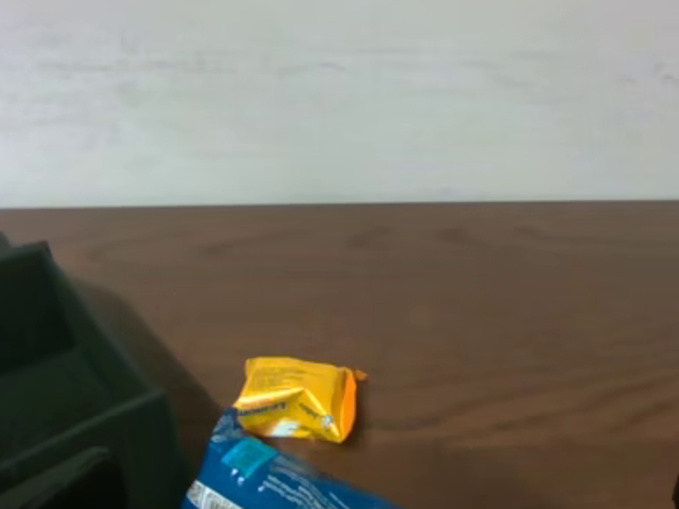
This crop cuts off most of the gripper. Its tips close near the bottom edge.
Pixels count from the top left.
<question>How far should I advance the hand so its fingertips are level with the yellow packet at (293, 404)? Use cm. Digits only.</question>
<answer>18.0</answer>
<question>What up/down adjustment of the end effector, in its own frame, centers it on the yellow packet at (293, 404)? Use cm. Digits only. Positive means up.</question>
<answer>-11.8</answer>
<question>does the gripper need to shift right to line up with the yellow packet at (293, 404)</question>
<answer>No.</answer>
